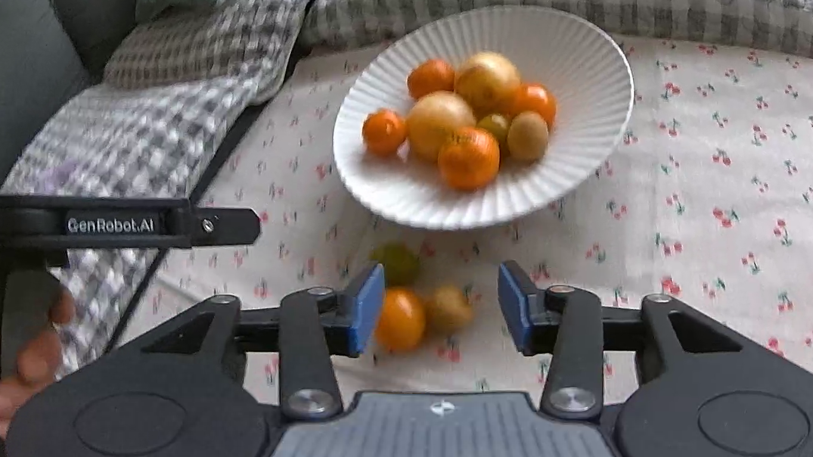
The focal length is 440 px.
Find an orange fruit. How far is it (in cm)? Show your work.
Pixel: (468, 159)
Endpoints: (468, 127), (468, 190)
Size in the image = 190 - 127 = 63 px
Actual size ≈ 3.7 cm
Distance from the camera = focal length × actual size / size in the image = 440 × 3.7 / 63 = 25.8 cm
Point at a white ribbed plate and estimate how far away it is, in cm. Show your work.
Pixel: (558, 49)
Endpoints: (336, 166), (629, 68)
Size in the image = √((629 - 336)² + (166 - 68)²) = 309 px
Actual size ≈ 20.5 cm
Distance from the camera = focal length × actual size / size in the image = 440 × 20.5 / 309 = 29.2 cm
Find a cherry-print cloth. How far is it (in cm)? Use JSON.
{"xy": [760, 186], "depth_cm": 23.3}
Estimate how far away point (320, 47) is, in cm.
47.9
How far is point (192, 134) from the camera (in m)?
0.381
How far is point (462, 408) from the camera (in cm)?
5.6
